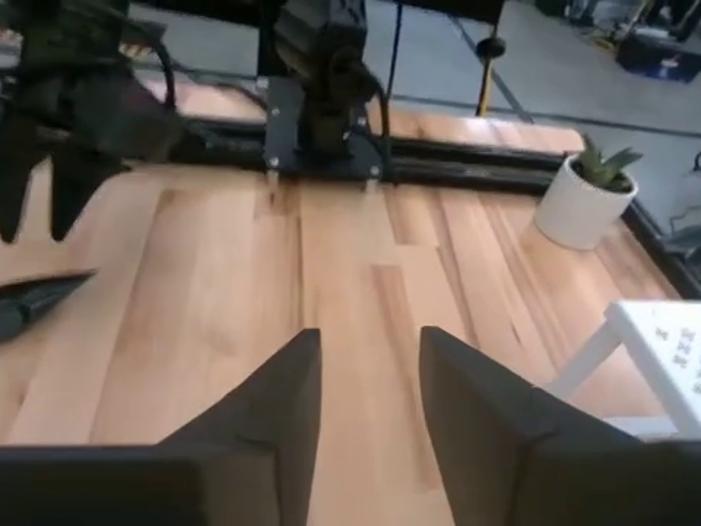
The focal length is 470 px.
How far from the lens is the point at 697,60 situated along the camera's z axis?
3631 millimetres

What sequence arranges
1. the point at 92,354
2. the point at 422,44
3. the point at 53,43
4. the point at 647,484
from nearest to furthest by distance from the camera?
the point at 647,484
the point at 53,43
the point at 92,354
the point at 422,44

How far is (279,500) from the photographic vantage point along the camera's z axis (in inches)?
2.21

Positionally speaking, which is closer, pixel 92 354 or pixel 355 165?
pixel 92 354

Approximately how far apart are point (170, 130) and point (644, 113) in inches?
139.06

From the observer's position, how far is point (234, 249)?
0.423 meters

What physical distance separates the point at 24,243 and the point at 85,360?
137 mm

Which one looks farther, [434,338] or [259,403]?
[434,338]

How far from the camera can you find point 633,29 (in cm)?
365.9

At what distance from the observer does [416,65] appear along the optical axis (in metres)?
3.051

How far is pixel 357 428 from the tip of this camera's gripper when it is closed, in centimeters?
23.5

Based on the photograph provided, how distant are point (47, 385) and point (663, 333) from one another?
0.367 m

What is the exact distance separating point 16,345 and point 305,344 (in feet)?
1.050

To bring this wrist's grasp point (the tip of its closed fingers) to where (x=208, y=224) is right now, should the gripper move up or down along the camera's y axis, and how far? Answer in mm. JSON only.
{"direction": "up", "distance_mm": 56}

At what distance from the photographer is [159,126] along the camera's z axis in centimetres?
30.7

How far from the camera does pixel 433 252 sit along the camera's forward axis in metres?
0.473

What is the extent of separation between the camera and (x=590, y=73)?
11.317ft

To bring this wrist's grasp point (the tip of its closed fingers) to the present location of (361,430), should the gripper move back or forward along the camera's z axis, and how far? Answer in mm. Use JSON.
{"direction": "forward", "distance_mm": 216}

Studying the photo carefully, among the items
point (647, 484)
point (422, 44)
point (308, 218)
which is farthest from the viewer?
point (422, 44)

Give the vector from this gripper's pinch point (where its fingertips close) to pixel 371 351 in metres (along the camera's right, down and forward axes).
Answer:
(0.010, 0.050, 0.264)

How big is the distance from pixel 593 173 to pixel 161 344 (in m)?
0.434

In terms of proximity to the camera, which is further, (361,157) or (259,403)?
(361,157)

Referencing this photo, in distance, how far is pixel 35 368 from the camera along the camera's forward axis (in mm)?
309

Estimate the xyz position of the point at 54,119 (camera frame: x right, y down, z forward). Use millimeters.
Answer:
(-191, -93, 298)

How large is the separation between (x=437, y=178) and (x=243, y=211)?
0.226 m

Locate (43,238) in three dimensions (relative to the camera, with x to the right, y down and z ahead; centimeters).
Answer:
(-26.1, -2.0, 39.1)

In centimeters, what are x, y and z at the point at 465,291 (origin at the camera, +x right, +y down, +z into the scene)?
(10.5, 2.6, 44.1)
